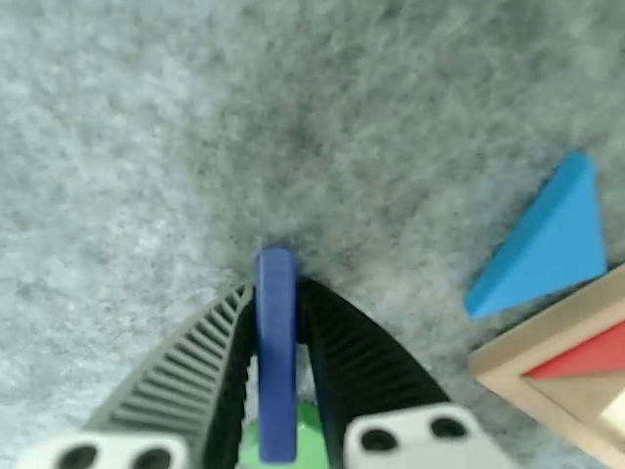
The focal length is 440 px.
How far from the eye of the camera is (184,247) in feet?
0.341

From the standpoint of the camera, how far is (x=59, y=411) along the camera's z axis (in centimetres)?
14.2

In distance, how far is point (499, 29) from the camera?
3.08 inches

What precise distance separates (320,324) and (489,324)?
5.7 cm

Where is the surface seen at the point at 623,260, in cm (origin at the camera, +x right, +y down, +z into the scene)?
(8.2, 0.6, 11.6)

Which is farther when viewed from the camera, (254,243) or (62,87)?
(254,243)

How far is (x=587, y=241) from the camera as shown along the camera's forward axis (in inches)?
3.94

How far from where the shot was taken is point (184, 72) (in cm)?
7.8

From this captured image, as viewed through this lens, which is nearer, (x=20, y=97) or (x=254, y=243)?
(x=20, y=97)

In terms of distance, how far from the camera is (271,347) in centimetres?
10.4

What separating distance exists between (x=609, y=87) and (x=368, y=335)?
70 mm

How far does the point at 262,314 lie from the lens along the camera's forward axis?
103 mm

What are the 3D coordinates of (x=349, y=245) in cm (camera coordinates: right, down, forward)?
(0.9, 0.2, 10.7)

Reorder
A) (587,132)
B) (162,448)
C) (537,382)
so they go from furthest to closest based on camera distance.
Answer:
(537,382) > (587,132) > (162,448)

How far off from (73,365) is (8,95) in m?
0.081

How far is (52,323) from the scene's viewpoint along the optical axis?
11.7 cm

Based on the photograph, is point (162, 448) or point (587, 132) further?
point (587, 132)

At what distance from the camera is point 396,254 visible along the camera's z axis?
11.0 centimetres

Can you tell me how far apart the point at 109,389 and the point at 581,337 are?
13.8 cm

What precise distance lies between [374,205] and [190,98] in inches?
1.77

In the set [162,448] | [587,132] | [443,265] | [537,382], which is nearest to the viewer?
[162,448]

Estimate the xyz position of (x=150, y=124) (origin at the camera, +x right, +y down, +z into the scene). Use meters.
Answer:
(-0.031, -0.021, 0.084)
